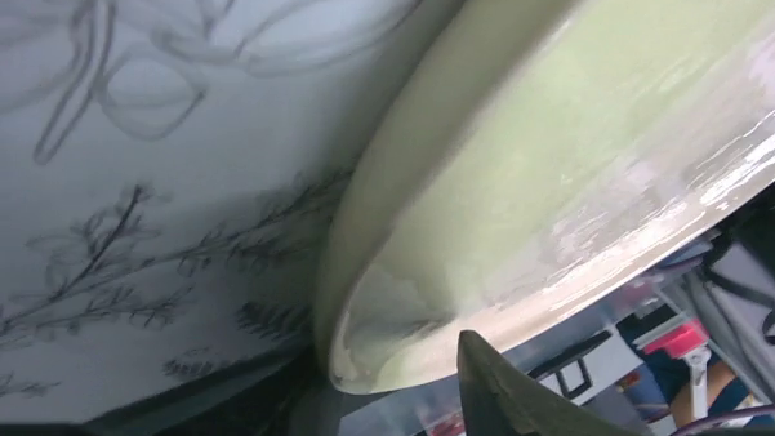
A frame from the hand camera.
Measured sideways from the fingers, the position of the cream plate @ (597, 110) is 3.4cm to the right.
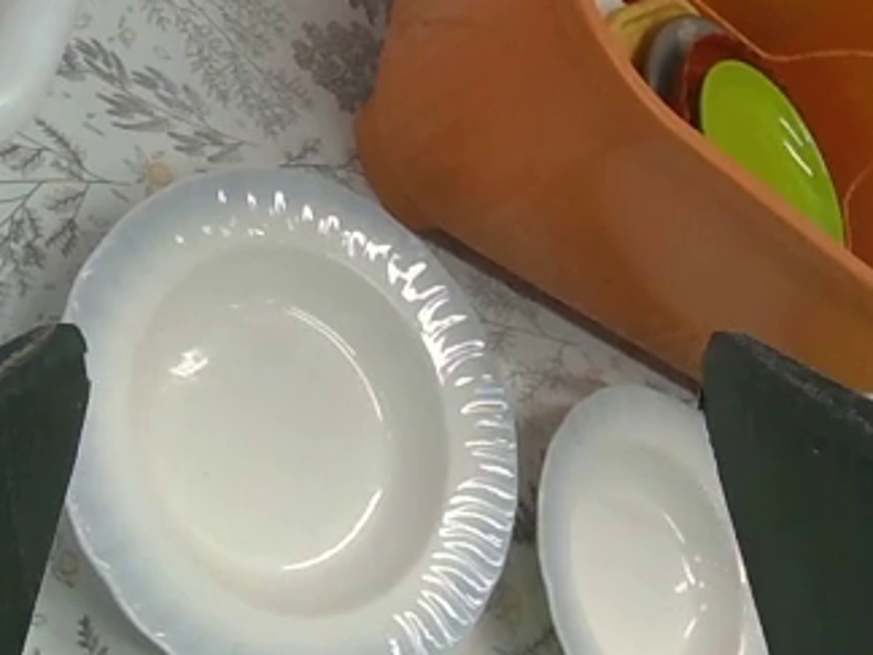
Measured sideways from the fingers, the position of the cream plate @ (653, 607) is 12.7cm to the right.
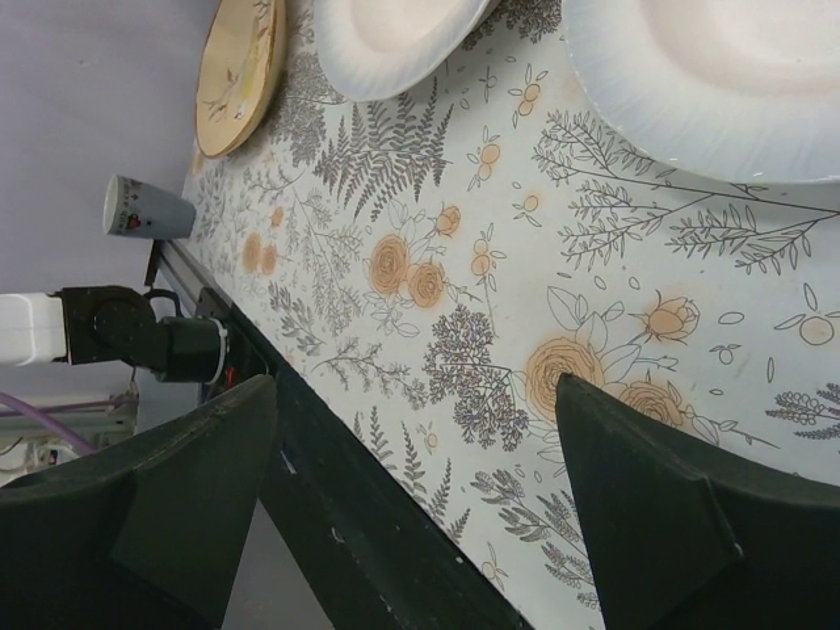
Measured sideways from the fingers, the position of the white plate @ (722, 88) is 10.1cm to the right.
